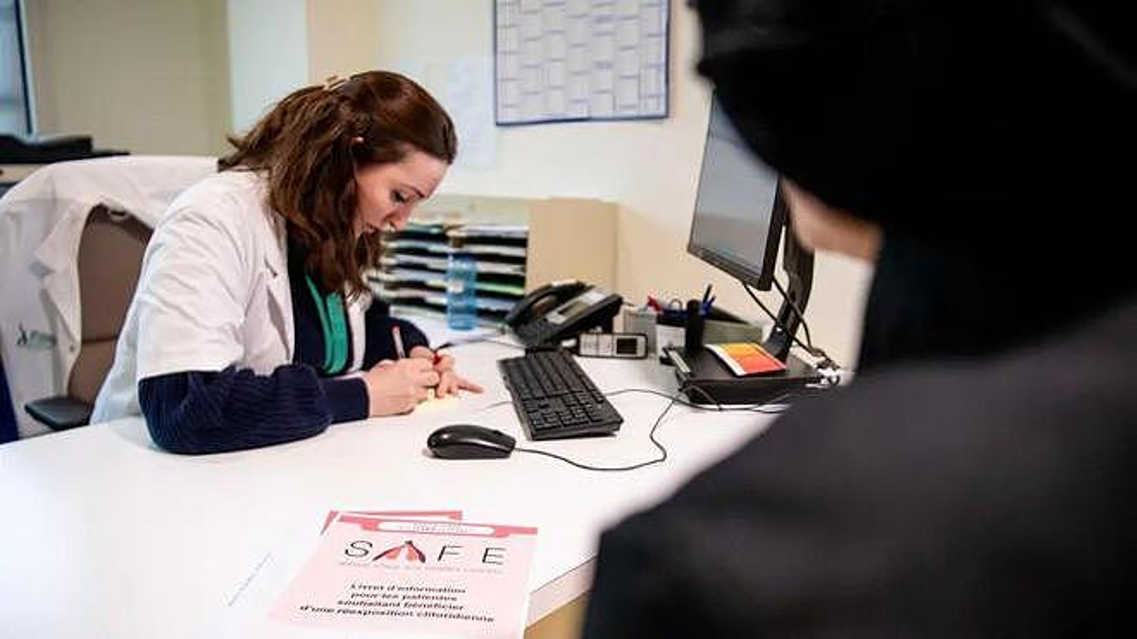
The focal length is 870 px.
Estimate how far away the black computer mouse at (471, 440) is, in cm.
115.3
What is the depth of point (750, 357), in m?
1.48
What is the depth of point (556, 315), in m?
1.91
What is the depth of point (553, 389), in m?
1.38
